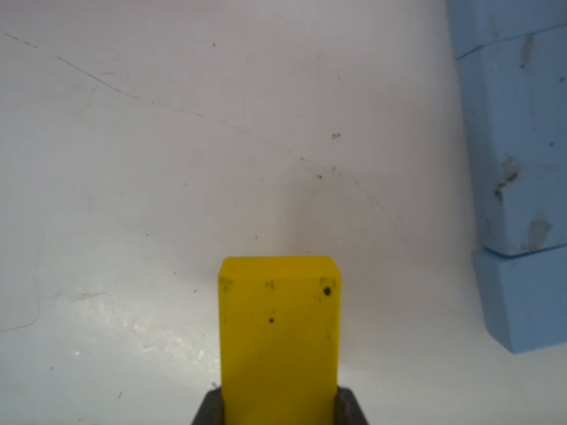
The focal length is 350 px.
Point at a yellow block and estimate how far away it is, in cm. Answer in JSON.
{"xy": [278, 294], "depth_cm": 7.9}
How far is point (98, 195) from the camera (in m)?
0.123
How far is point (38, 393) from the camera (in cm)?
13.5
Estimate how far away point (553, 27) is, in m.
0.101
